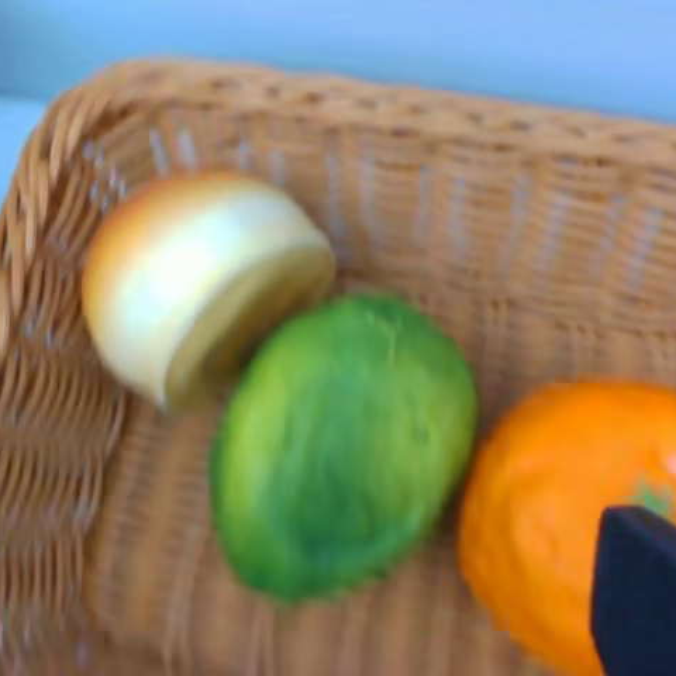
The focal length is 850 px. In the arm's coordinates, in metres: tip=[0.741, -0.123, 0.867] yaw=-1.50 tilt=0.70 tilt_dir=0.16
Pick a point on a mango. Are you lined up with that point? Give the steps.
Mango: at (340, 440)
Going straight down, the gripper lands at: (284, 584)
Error right in the image ≈ 0.014 m
Error up in the image ≈ 0.034 m
Image right, in the arm's axes = (cos(yaw), sin(yaw)) = (cos(-1.50), sin(-1.50)) = (0.071, -0.997)
Image up, in the arm's axes = (-sin(yaw), cos(yaw)) = (0.997, 0.071)
Move = error right * image right + error up * image up = 0.014 * (0.071, -0.997) + 0.034 * (0.997, 0.071) = (0.035, -0.012) m
Target = tip + move = (0.741, -0.123) + (0.035, -0.012) = (0.776, -0.135) m
Length of the move = sqrt(0.035^2 + (-0.012)^2) = 0.037 m
Lined up (within 0.02 m)? 0.037 >= 0.02, so no
